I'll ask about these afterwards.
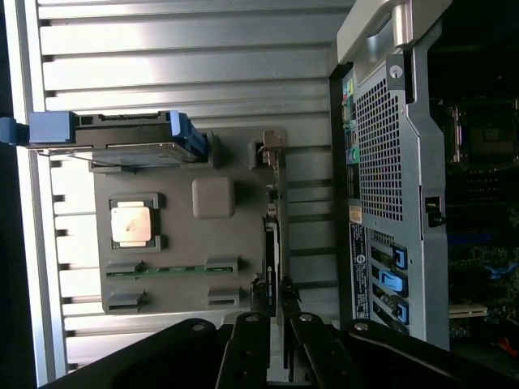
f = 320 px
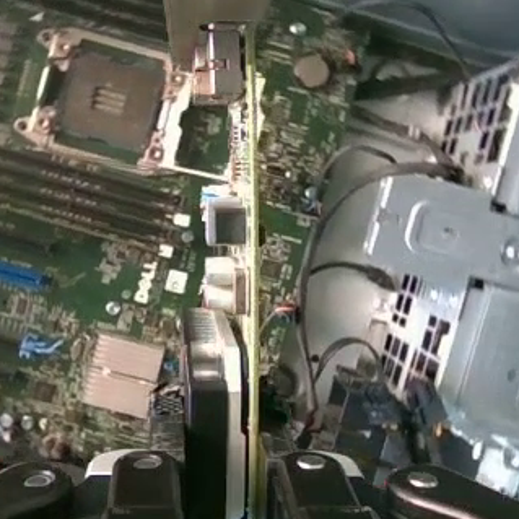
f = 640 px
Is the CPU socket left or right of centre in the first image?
left
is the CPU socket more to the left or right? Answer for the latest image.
left
